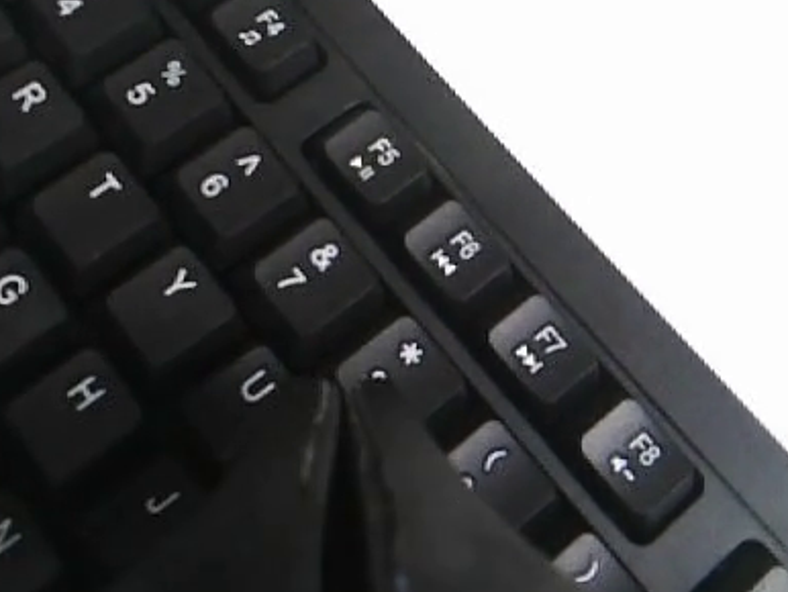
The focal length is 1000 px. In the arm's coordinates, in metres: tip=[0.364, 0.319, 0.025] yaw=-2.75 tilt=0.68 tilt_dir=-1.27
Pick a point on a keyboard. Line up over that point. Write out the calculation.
Keyboard: pixel (58, 156)
Where the gripper would land: (327, 511)
Gap right in the image ≈ -0.042 m
Gap up in the image ≈ 0.051 m
Image right, in the arm's axes = (cos(yaw), sin(yaw)) = (cos(-2.75), sin(-2.75)) = (-0.924, -0.382)
Image up, in the arm's axes = (-sin(yaw), cos(yaw)) = (0.382, -0.924)
Move = gap right × image right + gap up × image up = -0.042 × (-0.924, -0.382) + 0.051 × (0.382, -0.924) = (0.058, -0.031) m
New position = tip + move = (0.364, 0.319) + (0.058, -0.031) = (0.422, 0.288) m
Length of the move = √(0.058² + (-0.031)²) = 0.066 m
Lined up already (within 0.02 m)? 0.066 ≥ 0.02, so no
